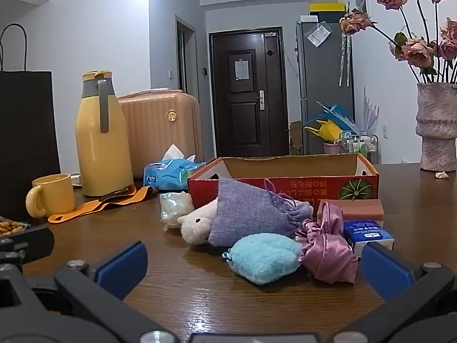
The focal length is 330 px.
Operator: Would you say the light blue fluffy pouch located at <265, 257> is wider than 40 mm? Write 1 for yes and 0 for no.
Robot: 1
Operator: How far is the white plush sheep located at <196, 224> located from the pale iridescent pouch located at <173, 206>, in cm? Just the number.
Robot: 9.2
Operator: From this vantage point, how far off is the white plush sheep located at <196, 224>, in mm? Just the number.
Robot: 426
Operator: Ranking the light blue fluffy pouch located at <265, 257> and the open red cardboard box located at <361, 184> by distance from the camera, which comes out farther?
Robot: open red cardboard box
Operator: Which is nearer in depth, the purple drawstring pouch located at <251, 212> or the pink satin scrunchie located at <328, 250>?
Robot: pink satin scrunchie
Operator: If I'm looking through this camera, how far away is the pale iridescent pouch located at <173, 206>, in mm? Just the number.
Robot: 502
